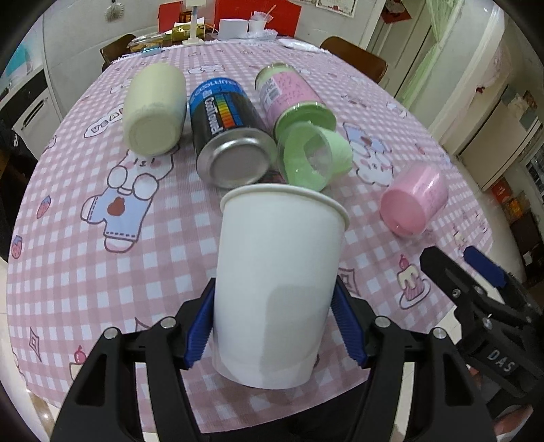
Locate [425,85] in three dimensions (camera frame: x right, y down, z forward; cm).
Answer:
(153.7, -144.3, 132.8)

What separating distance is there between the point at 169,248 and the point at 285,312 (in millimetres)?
109

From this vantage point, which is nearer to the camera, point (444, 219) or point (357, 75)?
point (444, 219)

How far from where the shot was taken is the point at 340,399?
0.360 ft

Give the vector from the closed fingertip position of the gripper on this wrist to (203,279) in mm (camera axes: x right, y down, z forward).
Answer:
(-50, 2, 9)

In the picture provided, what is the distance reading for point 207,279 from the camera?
140mm

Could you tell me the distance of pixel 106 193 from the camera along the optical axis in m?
0.155

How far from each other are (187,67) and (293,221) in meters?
0.470

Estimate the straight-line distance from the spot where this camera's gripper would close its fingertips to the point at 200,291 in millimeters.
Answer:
52

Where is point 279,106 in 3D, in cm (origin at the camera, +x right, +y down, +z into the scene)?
(0.5, -11.7, 17.8)

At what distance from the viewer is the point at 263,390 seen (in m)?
0.108

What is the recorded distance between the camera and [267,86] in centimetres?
20.3

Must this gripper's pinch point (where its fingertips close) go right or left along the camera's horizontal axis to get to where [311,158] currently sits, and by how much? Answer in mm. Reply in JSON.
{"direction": "right", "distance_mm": 32}

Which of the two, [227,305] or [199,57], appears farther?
[199,57]

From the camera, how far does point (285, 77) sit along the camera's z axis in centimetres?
19.7

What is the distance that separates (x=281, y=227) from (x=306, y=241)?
0.47 inches

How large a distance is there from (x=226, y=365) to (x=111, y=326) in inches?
3.91

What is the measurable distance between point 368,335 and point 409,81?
244.1 cm

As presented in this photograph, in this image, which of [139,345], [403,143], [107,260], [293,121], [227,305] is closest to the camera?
[139,345]

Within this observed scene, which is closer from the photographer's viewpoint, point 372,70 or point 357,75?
point 357,75

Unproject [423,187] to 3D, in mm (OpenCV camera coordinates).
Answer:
(138, -38, 155)

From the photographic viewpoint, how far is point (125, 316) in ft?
0.369

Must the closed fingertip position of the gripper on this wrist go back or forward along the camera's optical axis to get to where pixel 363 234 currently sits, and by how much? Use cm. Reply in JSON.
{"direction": "forward", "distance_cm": 5.4}

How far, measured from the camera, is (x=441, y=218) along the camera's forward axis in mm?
227

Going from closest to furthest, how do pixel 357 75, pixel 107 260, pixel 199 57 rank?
pixel 107 260 < pixel 199 57 < pixel 357 75

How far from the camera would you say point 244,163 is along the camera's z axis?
0.150 m

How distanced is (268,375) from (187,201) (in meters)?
0.146
